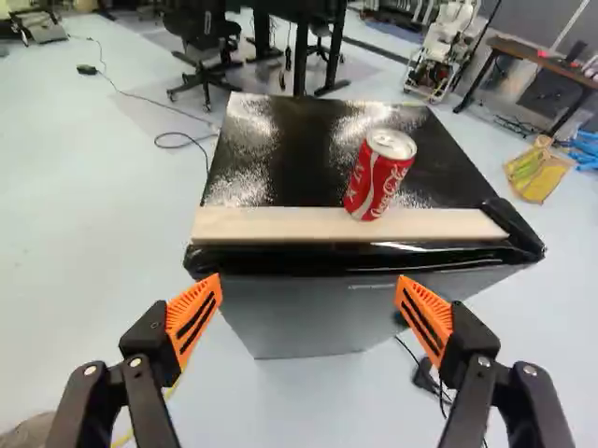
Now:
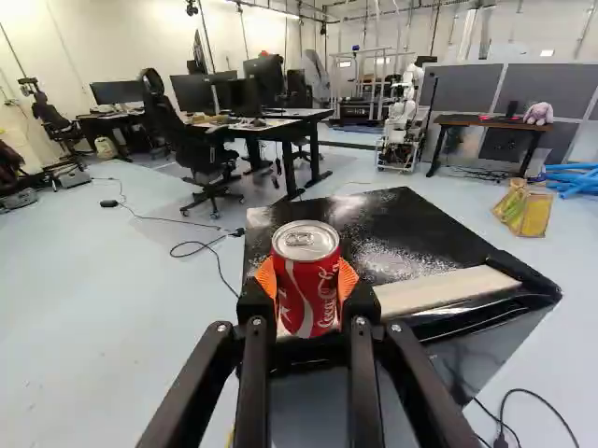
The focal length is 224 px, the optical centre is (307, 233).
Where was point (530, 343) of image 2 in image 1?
[483, 294]
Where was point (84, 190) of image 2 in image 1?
[59, 49]
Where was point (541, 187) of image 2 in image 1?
[563, 153]
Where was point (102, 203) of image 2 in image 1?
[79, 69]
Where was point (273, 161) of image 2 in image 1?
[283, 51]
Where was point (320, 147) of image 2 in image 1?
[344, 44]
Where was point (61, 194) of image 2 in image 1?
[33, 50]
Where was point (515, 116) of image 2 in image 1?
[575, 62]
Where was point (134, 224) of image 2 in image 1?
[114, 100]
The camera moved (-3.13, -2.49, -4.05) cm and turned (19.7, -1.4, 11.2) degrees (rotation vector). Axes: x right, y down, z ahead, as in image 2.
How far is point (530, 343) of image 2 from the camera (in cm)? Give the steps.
In image 1: (483, 294)
Lens distortion: too large to triangulate
Estimated depth ≈ 104.8 cm
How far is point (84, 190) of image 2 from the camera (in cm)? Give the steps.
In image 1: (59, 49)
Lens distortion: too large to triangulate
Estimated depth ≈ 300.1 cm
